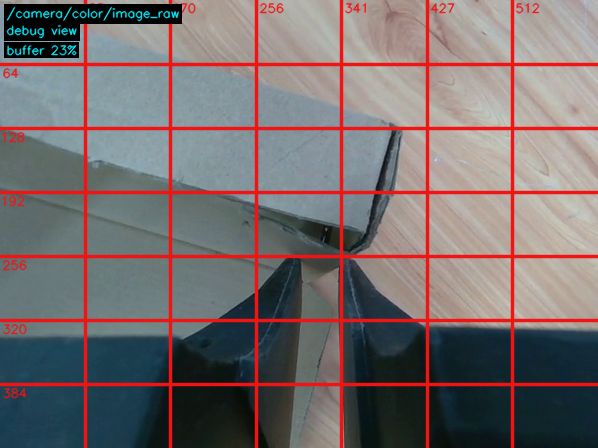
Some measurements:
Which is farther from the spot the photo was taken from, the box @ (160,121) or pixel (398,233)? pixel (398,233)
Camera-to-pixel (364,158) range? Approximately 8.9 cm.
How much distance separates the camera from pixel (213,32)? Looks like 24.3 cm.
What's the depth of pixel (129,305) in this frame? Pixel (129,305) sits about 21.7 cm away.
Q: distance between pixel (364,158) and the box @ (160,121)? roughly 4.7 cm
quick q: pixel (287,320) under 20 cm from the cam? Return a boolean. True
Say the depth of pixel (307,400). It's roughly 22.2 cm from the lens.
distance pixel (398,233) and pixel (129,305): Roughly 15.7 cm in a straight line.
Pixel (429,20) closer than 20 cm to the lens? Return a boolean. False
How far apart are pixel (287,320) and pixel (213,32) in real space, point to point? Just about 20.4 cm.
